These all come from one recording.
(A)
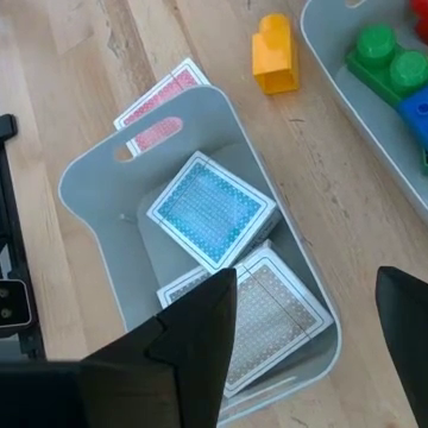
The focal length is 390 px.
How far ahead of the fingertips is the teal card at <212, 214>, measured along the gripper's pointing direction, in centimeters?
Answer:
Close to 16.9 centimetres.
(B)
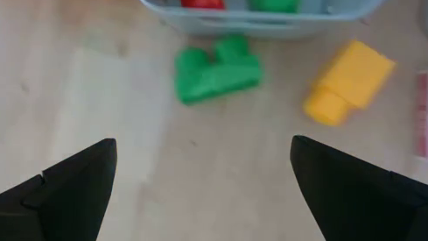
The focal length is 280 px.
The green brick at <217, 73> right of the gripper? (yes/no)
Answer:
yes
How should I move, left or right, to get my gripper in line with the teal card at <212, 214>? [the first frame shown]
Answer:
left
